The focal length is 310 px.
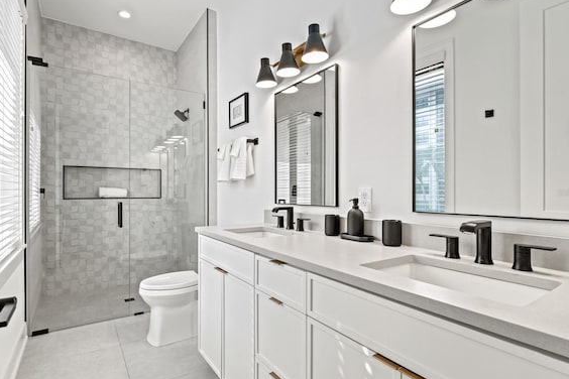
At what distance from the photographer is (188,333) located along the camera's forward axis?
2.39m

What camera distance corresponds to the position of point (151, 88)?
3100 millimetres

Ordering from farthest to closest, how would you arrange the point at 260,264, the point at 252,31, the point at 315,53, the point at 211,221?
the point at 211,221 → the point at 252,31 → the point at 315,53 → the point at 260,264

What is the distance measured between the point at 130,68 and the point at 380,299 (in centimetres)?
398

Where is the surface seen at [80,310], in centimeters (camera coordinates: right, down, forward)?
(-183, 109, 267)

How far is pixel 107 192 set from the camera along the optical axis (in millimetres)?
2855

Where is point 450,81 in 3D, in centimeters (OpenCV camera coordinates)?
(64, -42, 125)

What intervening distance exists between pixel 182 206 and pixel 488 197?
2752 millimetres

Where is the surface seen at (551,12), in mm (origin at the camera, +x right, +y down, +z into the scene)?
(819, -545, 1004)

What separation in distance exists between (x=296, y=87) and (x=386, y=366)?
168 centimetres

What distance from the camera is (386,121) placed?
148 centimetres

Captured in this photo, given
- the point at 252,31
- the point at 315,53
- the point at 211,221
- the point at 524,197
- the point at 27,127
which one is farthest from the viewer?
the point at 211,221

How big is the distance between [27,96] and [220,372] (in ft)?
7.58

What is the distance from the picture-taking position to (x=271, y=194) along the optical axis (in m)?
2.31

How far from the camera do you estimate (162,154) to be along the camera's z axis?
3.13 metres

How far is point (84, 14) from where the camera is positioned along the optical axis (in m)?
3.15

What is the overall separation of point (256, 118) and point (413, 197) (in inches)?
58.0

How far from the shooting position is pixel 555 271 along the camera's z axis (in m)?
0.96

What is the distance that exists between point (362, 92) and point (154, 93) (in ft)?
7.70

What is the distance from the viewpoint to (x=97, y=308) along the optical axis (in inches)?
108

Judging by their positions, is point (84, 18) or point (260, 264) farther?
point (84, 18)

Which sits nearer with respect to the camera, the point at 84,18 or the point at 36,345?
the point at 36,345

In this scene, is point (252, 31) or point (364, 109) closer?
point (364, 109)
